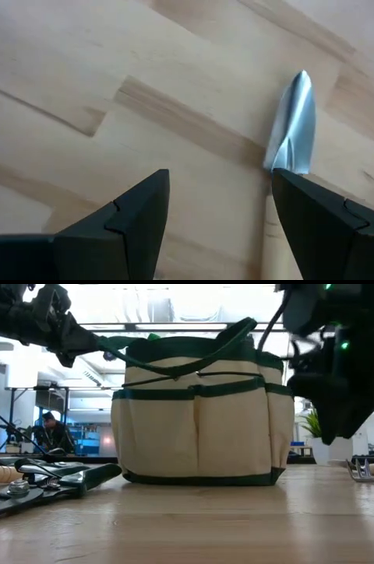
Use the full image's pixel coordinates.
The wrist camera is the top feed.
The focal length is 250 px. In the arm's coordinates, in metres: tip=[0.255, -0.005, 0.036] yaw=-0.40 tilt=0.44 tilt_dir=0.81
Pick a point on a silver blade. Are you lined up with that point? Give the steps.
Silver blade: pixel (296, 124)
Where the gripper would land: (205, 172)
Offset right in the image ~ 0.057 m
Offset up in the image ~ 0.032 m
Image right, in the arm's axes = (cos(yaw), sin(yaw)) = (cos(-0.40), sin(-0.40)) = (0.921, -0.389)
Image up, in the arm's axes = (-sin(yaw), cos(yaw)) = (0.389, 0.921)
Move = offset right * image right + offset up * image up = 0.057 * (0.921, -0.389) + 0.032 * (0.389, 0.921) = (0.065, 0.007) m
Target = tip + move = (0.255, -0.005) + (0.065, 0.007) = (0.320, 0.002) m
Length of the move = sqrt(0.065**2 + 0.007**2) = 0.065 m
Lined up (within 0.02 m)? 0.065 >= 0.02, so no
